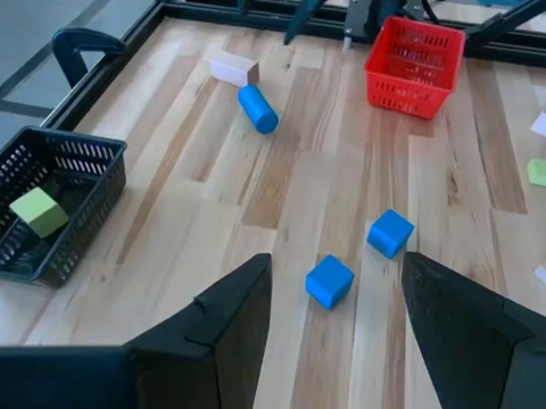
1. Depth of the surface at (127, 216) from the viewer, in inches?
roughly 15.5 in
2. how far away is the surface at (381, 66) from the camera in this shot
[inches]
roughly 20.6 in
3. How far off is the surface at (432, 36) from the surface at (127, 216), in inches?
roughly 18.6 in
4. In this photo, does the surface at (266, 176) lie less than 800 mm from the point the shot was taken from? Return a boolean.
true
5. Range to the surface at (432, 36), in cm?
roughly 51.2 cm
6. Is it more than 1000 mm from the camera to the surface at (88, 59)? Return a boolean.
false
